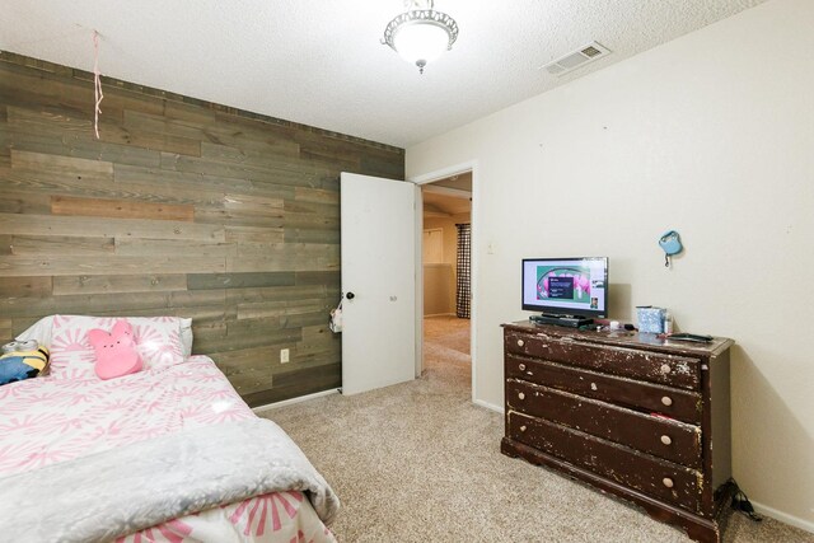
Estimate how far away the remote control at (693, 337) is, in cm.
188.4
